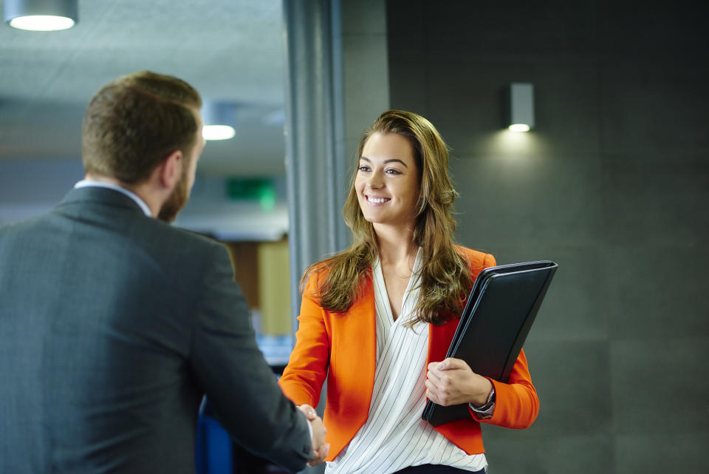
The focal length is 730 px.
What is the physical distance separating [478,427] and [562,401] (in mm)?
1931

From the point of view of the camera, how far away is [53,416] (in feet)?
3.51

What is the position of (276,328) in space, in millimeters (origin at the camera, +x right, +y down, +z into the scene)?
(-1735, 2039, 16156)

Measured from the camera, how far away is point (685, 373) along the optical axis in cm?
370

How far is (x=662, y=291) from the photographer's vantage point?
12.1 feet

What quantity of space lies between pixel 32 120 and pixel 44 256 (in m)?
7.94

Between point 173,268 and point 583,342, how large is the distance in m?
2.90

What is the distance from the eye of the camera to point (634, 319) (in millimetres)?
3668

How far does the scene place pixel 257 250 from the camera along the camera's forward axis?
16.3 meters

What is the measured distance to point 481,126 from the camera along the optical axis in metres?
3.55

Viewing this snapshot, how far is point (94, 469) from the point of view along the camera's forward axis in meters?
1.07

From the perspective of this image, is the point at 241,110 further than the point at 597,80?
Yes

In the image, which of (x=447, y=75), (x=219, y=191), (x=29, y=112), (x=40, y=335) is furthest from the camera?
(x=219, y=191)

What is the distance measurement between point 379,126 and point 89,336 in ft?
3.52

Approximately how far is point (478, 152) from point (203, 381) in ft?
8.56

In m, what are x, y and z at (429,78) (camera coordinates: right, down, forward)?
(0.36, -0.76, 3.49)

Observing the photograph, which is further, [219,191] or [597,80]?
[219,191]

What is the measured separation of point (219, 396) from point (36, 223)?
0.40m

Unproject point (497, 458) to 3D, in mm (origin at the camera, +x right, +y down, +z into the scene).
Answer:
(684, 1061, 3475)

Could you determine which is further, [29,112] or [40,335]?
[29,112]

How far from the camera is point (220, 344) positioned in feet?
3.77

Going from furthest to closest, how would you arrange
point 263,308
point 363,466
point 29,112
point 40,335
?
point 263,308, point 29,112, point 363,466, point 40,335

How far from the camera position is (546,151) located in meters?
3.62
